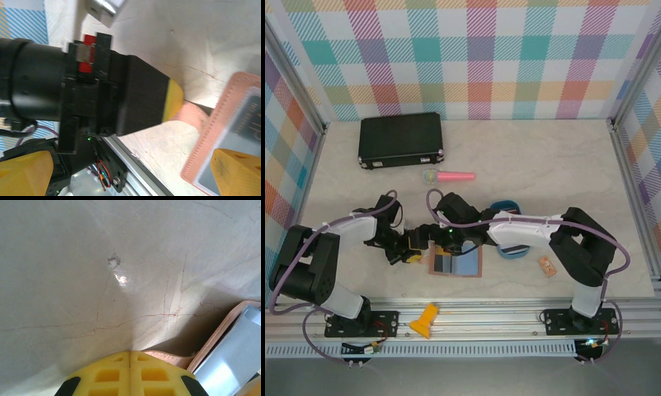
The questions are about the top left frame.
alignment move for the dark card at (247, 118)? Round it. Answer in a sentence.
The offset is 3 in to the right and 1 in up.

